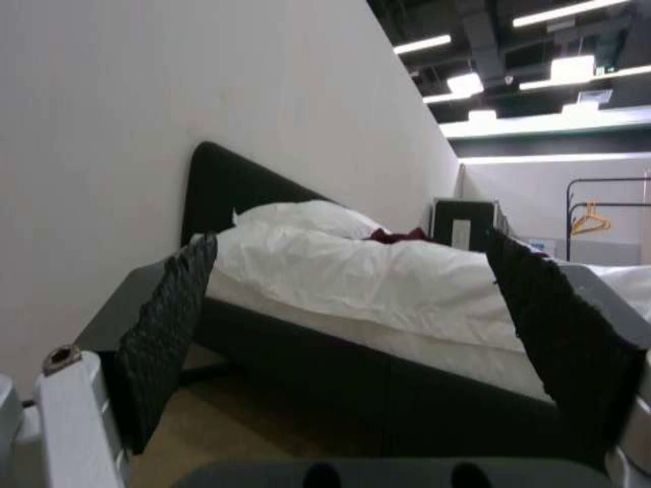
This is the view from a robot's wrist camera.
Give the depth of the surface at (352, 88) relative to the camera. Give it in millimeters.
Around 2333 millimeters

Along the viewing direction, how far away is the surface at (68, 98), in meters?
Around 0.989 meters

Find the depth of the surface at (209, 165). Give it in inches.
Around 54.7 inches

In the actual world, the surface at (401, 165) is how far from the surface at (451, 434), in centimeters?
Around 260.7 centimeters

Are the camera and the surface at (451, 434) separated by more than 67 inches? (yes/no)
No

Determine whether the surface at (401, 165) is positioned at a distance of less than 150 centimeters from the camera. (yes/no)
No

